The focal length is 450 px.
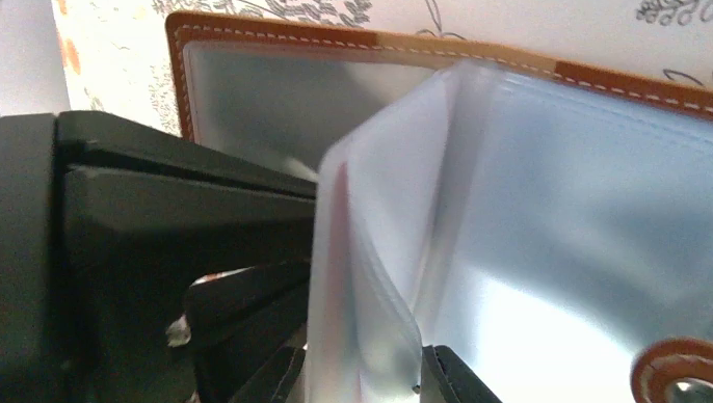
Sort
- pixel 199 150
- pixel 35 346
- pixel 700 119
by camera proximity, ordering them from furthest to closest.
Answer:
pixel 199 150 > pixel 700 119 > pixel 35 346

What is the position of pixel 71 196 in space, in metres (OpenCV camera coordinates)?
(-0.041, -0.001, 0.065)

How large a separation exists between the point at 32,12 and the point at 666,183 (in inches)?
18.30

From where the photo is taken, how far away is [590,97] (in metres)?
0.090

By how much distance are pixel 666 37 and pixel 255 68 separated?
0.400 feet

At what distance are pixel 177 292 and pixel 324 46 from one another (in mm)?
92

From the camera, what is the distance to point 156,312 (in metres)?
0.070

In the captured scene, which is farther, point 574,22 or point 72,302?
point 574,22

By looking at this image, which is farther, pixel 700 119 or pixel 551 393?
pixel 551 393

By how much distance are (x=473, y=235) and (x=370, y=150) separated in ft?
0.138

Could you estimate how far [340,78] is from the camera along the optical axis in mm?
136

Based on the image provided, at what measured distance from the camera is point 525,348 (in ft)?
0.377

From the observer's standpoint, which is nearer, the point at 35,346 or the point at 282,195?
the point at 35,346

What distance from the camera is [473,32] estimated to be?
10.6cm

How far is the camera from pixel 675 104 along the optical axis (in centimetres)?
8.1

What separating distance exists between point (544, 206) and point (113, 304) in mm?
87

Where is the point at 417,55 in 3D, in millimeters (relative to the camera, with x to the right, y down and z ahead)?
(16, -39, 118)

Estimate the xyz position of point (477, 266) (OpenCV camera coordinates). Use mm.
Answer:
(32, 17, 118)

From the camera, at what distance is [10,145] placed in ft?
0.248

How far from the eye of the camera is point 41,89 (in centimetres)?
42.3

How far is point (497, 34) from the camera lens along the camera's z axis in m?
0.102

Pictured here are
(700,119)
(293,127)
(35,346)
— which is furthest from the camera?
(293,127)

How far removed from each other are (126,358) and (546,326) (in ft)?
0.303
